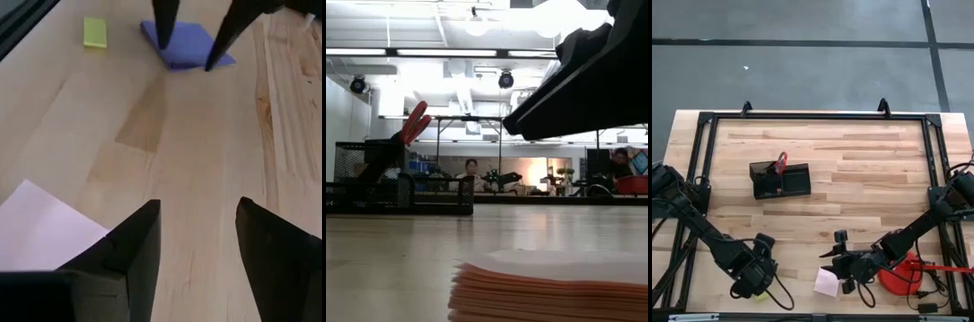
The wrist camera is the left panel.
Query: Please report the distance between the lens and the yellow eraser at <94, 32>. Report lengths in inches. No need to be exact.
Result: 11
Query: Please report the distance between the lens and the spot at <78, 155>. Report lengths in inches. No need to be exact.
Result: 8
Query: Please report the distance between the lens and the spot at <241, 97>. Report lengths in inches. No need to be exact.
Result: 11
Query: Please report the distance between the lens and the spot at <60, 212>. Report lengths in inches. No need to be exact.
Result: 6
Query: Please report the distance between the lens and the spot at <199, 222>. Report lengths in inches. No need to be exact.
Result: 7
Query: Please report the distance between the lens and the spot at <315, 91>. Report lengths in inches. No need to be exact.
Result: 12
